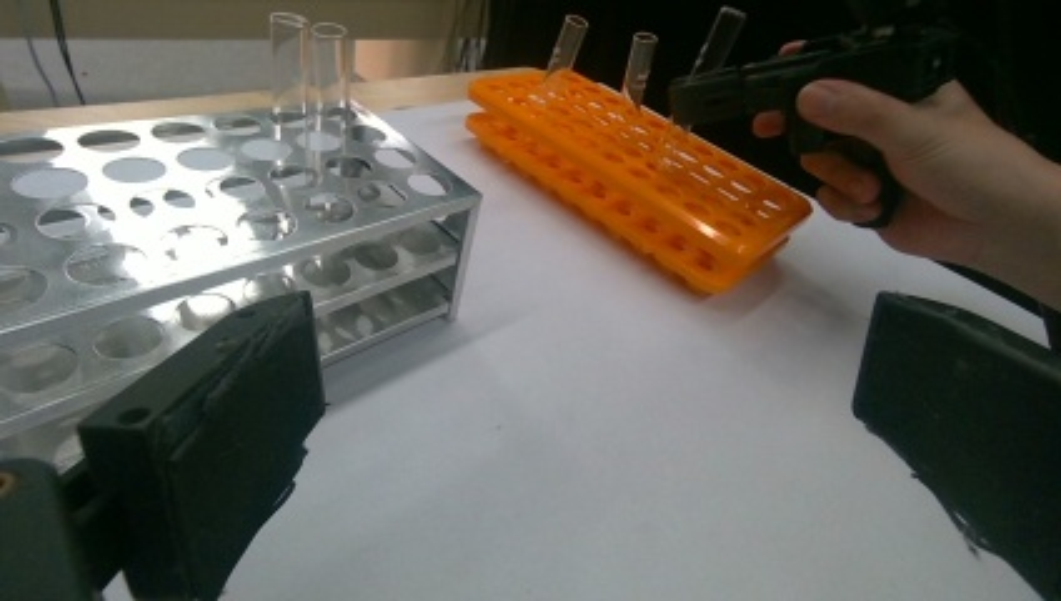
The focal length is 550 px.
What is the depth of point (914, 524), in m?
0.246
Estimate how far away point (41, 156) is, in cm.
18.6
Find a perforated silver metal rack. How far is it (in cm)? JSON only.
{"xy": [178, 219], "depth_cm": 17.7}
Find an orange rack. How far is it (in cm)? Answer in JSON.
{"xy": [679, 199], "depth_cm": 33.8}
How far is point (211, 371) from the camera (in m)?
0.065
